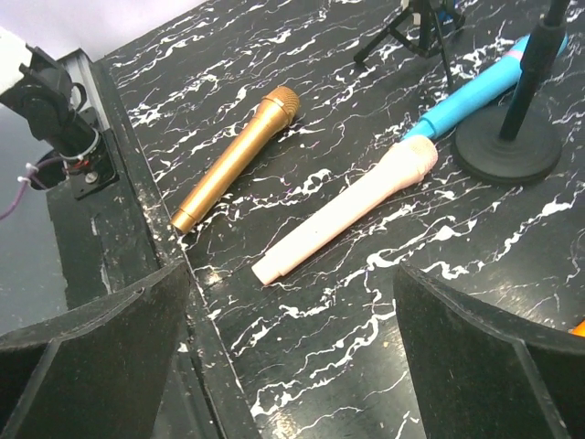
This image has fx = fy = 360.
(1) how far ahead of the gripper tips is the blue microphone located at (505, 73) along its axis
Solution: I'd say 321 mm.
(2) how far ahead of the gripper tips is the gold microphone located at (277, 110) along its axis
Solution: I'd say 331 mm.
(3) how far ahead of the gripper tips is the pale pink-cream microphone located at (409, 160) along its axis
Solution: I'd say 211 mm.
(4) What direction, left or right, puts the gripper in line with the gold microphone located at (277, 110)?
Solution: Left for the gold microphone located at (277, 110).
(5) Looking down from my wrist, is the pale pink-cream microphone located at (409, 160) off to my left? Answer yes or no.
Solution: no
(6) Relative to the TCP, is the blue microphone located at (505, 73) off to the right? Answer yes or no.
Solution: yes
